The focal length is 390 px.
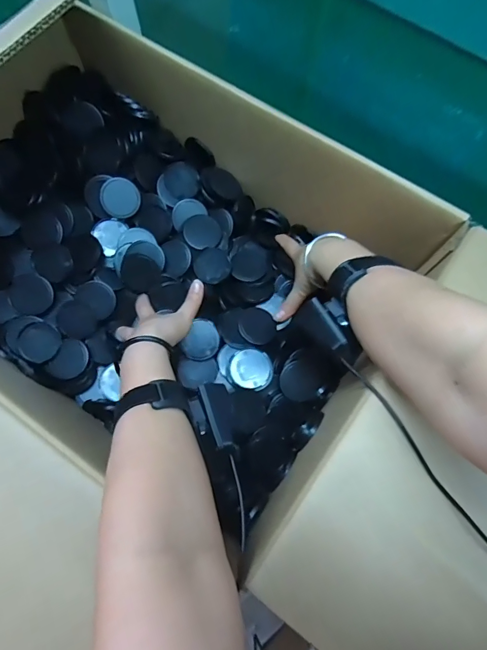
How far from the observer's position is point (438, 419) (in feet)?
0.84

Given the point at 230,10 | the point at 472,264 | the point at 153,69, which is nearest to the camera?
the point at 472,264

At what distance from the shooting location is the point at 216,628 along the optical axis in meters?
0.20

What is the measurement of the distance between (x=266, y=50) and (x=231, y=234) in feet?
2.22

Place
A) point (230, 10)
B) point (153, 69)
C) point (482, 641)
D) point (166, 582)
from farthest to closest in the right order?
point (230, 10) > point (153, 69) > point (482, 641) > point (166, 582)

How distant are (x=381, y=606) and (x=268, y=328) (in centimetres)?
30.6

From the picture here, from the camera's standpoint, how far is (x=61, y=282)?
1.665ft

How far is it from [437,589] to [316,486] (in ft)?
0.35

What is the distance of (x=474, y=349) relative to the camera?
8.92 inches

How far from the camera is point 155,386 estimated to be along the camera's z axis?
325mm

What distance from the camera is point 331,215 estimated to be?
50.7 cm

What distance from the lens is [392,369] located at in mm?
291

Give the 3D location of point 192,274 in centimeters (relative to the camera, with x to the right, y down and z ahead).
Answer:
(-6.8, -6.7, 51.7)

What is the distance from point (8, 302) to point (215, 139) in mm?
341

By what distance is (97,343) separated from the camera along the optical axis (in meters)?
0.51

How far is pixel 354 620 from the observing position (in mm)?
276

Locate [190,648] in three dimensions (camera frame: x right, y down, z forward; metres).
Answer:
(-0.025, 0.151, 0.182)

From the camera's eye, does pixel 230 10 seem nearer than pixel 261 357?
No

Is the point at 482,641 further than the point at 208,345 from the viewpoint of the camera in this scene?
No

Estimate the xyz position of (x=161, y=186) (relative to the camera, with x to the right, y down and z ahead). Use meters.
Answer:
(-0.113, -0.189, 0.529)

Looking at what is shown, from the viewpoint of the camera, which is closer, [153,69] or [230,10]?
[153,69]

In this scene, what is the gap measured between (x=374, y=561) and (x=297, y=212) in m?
0.42

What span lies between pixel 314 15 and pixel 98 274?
0.81m
